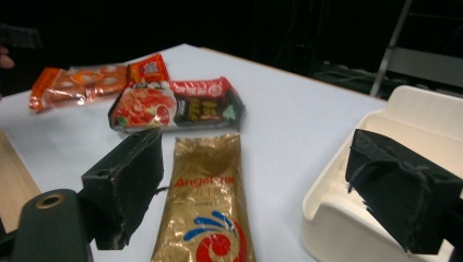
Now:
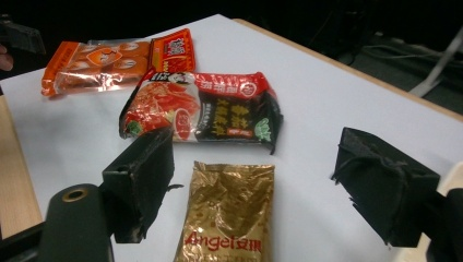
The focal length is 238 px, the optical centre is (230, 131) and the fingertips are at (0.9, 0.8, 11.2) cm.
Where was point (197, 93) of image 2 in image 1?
[172, 94]
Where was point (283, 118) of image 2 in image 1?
[245, 107]
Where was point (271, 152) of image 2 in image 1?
[237, 130]
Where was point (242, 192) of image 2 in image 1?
[216, 154]
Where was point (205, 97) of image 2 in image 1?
[180, 97]
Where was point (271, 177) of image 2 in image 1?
[238, 143]
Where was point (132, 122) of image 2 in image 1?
[119, 117]
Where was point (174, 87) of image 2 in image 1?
[153, 91]
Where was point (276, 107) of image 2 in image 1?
[239, 100]
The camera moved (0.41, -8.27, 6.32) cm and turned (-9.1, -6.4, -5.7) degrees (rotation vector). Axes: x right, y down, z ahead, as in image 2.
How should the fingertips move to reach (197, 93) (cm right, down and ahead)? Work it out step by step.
In image 1: (172, 94)
Lens distortion: small
Corrected for the turn = (172, 94) rotated by (9.1, 6.4, 5.7) degrees = (204, 51)
Disparity in y = 51 − 93 = -42 px
Pixels from centre = 51 − 131 = -80 px
Depth = (focal length × move down − pixels from centre × move ahead) / disparity = (238 × (-8.27) − (-80) × 6.32) / (-42) = (-1968.26 − (-505.6)) / (-42) = -1462.66 / (-42) = 34.8 cm
Right of the camera = (x − centre x) × depth / focal length = (197 − 230) × 34.8 / 238 = -4.8 cm
Down from the camera = (y − centre y) × depth / focal length = (93 − 131) × 34.8 / 238 = -5.6 cm
From the fingertips = (right, down, depth) − fingertips = (-4.8, -5.6, 34.8) − (0.9, 0.8, 11.2) = (-5.7, -6.4, 23.6) cm
Between the fingers? no
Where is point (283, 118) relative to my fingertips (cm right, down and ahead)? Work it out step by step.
In image 1: (245, 107)
Lens distortion: small
Corrected for the turn = (245, 107) rotated by (9.1, 6.4, 5.7) degrees = (277, 70)
Disparity in y = 70 − 118 = -48 px
Pixels from centre = 70 − 131 = -61 px
Depth = (focal length × move down − pixels from centre × move ahead) / disparity = (238 × (-8.27) − (-61) × 6.32) / (-48) = (-1968.26 − (-385.52)) / (-48) = -1582.74 / (-48) = 33.0 cm
Right of the camera = (x − centre x) × depth / focal length = (283 − 230) × 33.0 / 238 = 7.3 cm
Down from the camera = (y − centre y) × depth / focal length = (118 − 131) × 33.0 / 238 = -1.8 cm
From the fingertips = (right, down, depth) − fingertips = (7.3, -1.8, 33.0) − (0.9, 0.8, 11.2) = (6.4, -2.6, 21.8) cm
Between the fingers? no
